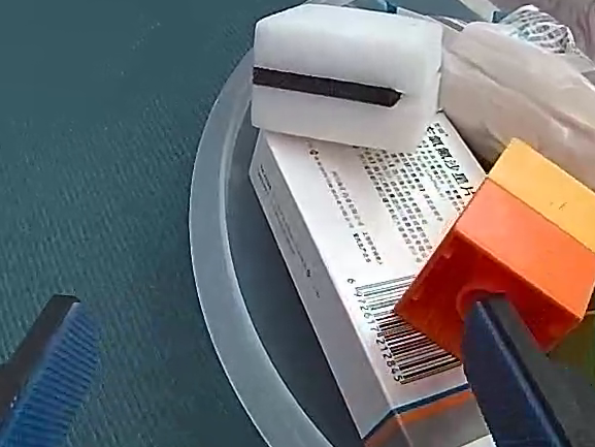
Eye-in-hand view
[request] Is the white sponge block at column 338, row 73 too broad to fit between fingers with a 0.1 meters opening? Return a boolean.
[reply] False
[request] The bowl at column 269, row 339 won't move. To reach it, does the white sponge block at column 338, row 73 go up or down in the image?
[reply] Down.
